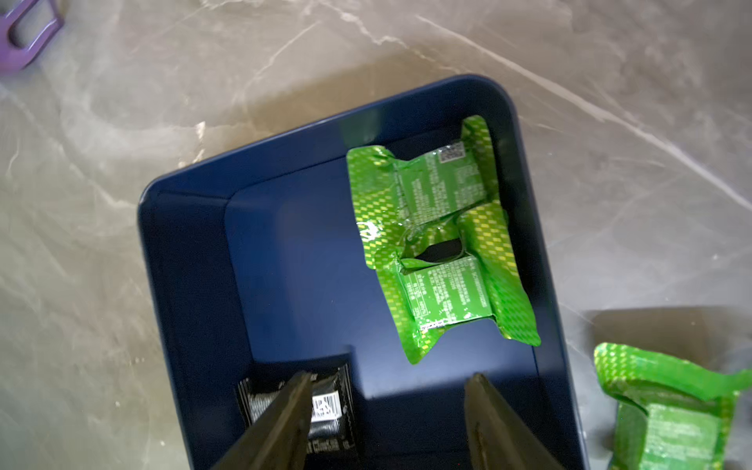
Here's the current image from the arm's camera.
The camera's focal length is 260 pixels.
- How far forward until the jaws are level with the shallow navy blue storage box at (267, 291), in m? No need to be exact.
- 0.09 meters
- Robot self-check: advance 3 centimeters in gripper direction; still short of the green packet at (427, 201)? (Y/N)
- Y
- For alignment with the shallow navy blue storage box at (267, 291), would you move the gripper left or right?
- left
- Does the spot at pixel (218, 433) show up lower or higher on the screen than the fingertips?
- lower
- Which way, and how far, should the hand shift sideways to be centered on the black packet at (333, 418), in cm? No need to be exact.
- left: 3 centimeters
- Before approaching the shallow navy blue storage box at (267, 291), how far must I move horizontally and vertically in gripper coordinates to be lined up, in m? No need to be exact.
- left: 0.08 meters / down: 0.03 meters
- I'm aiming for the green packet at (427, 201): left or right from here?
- right
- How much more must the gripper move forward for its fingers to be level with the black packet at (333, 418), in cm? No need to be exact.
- 4 centimeters
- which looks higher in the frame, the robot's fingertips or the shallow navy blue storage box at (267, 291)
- the shallow navy blue storage box at (267, 291)
